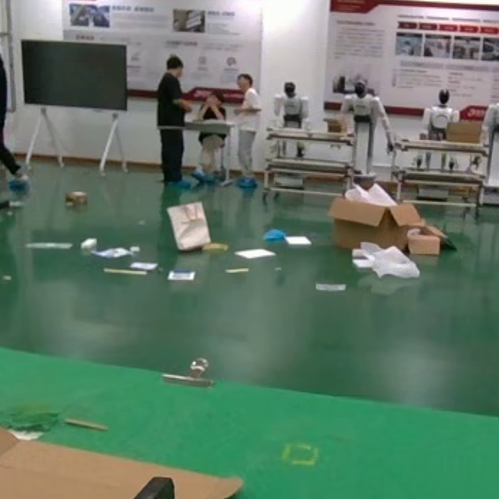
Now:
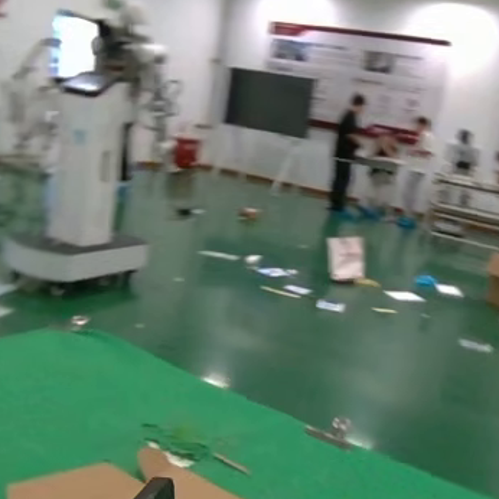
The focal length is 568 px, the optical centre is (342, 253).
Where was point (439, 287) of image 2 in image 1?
[288, 239]
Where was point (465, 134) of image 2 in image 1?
[289, 87]
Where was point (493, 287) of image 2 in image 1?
[339, 230]
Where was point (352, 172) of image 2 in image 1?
[184, 139]
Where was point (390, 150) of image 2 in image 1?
[217, 112]
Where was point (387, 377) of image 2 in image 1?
[250, 333]
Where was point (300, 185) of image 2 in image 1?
[128, 161]
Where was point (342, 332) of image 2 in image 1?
[198, 299]
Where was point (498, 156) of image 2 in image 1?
[324, 105]
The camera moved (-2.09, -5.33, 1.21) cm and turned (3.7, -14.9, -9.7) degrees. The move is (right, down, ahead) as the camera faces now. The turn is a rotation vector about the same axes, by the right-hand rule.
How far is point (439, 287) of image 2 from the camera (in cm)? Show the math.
Match in image 1: (288, 239)
Lens distortion: small
With the camera's turn undone = (288, 239) rotated by (-3.7, 14.9, 9.7) degrees = (436, 279)
Disparity in y = 279 - 287 = -8 px, too small to triangulate
Depth by eye ≈ 462.3 cm
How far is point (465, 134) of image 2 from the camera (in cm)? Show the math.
Match in image 1: (289, 87)
Lens distortion: small
With the camera's turn undone = (289, 87) rotated by (-3.7, 14.9, 9.7) degrees = (463, 130)
Disparity in y = 130 - 134 = -4 px, too small to triangulate
Depth by eye ≈ 686.2 cm
